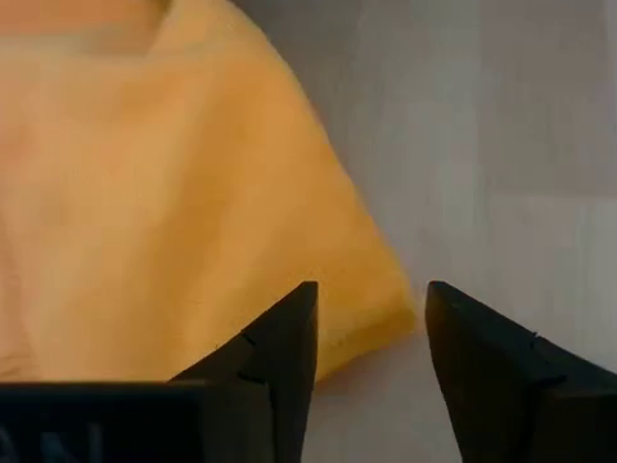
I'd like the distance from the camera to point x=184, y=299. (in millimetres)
143 millimetres
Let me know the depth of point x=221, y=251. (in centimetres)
14.5 centimetres
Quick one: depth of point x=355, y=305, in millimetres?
127 millimetres
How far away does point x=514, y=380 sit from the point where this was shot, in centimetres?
6.2 centimetres
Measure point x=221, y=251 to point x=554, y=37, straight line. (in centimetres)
14.6 centimetres
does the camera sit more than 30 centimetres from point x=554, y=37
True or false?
false
